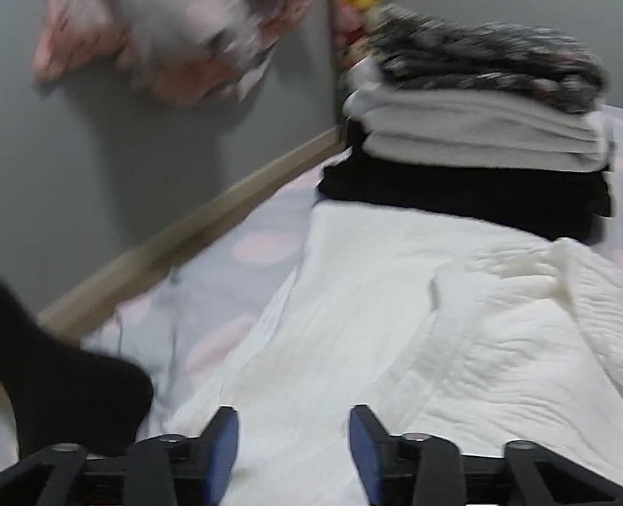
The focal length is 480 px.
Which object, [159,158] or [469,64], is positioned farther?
[159,158]

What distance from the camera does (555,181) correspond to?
439 mm

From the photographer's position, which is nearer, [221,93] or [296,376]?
[296,376]

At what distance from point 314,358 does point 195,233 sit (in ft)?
4.18

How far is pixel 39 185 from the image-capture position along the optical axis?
1.02 meters

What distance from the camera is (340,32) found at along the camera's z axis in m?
1.95

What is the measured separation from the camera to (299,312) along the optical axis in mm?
331

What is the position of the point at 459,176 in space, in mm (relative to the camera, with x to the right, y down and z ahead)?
(155, -82, 486)

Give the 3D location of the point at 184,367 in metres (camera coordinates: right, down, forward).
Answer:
(-0.098, 0.088, 0.355)

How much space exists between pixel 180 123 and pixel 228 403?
1.24m

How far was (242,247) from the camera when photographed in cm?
50.2

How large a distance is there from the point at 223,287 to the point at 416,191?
0.23m

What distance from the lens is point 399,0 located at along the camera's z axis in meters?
1.89

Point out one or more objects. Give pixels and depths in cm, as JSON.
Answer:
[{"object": "white textured cotton garment", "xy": [456, 337], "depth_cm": 27.8}, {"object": "black sock", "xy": [48, 369], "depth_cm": 28.5}]

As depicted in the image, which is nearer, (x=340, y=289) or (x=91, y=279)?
(x=340, y=289)

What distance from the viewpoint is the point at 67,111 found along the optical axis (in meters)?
1.04

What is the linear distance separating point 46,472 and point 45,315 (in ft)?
3.98

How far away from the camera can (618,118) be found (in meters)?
0.91
